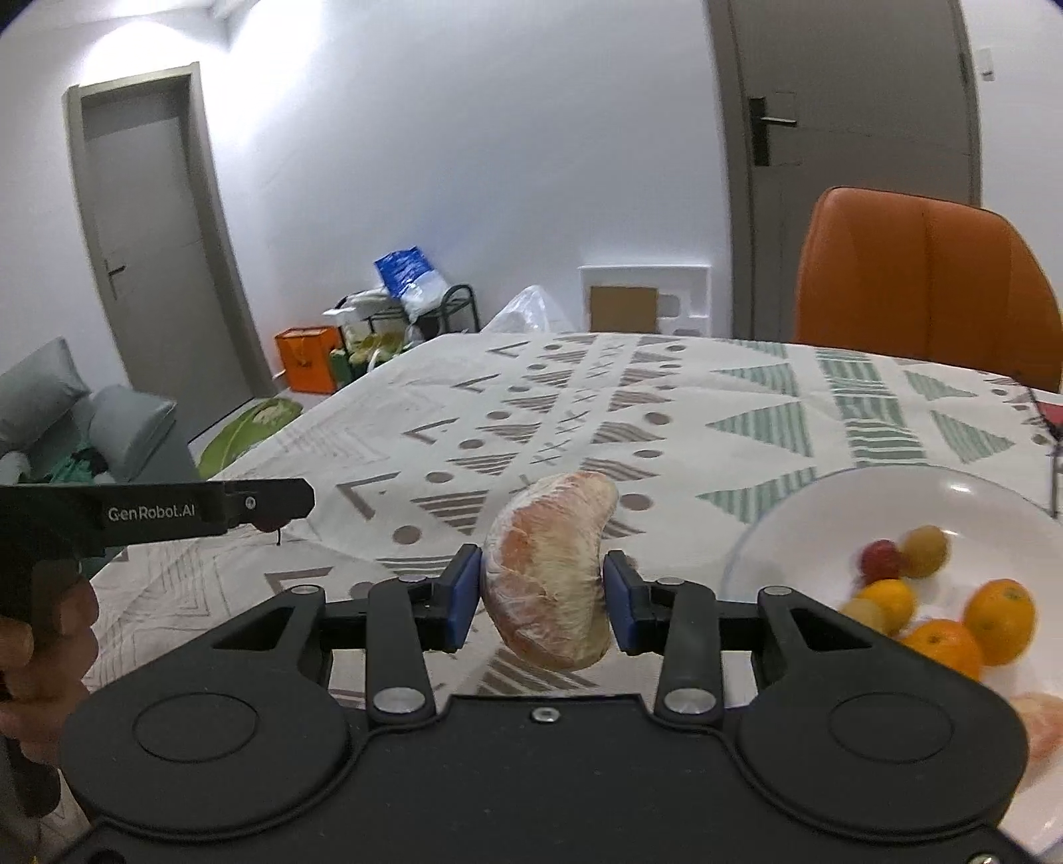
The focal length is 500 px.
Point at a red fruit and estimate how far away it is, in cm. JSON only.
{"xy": [880, 559], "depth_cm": 17.9}
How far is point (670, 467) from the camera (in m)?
0.299
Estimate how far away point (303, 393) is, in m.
2.492
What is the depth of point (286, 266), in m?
2.260
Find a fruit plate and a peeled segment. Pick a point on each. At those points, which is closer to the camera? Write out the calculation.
Fruit plate: at (806, 544), depth ≈ 19.7 cm
Peeled segment: at (540, 586), depth ≈ 11.7 cm
Compare the depths: 11.7 < 19.7
Closer to the camera: peeled segment
